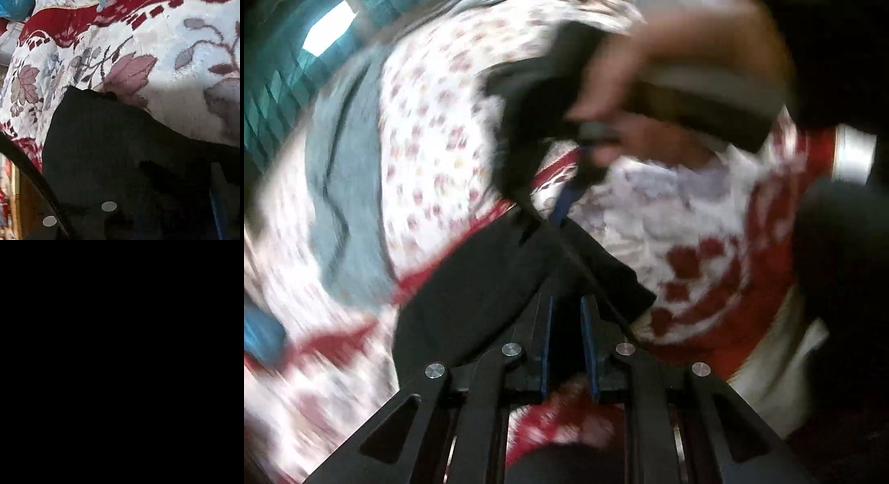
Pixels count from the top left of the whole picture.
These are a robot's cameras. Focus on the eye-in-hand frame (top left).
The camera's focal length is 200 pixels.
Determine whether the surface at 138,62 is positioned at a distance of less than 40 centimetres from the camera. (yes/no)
yes
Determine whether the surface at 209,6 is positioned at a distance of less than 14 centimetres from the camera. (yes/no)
no
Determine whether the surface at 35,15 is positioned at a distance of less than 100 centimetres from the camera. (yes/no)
yes
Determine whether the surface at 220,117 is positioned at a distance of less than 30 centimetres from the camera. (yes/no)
yes
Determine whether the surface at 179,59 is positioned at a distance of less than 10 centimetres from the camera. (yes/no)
no
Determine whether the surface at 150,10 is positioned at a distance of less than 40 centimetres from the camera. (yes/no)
yes
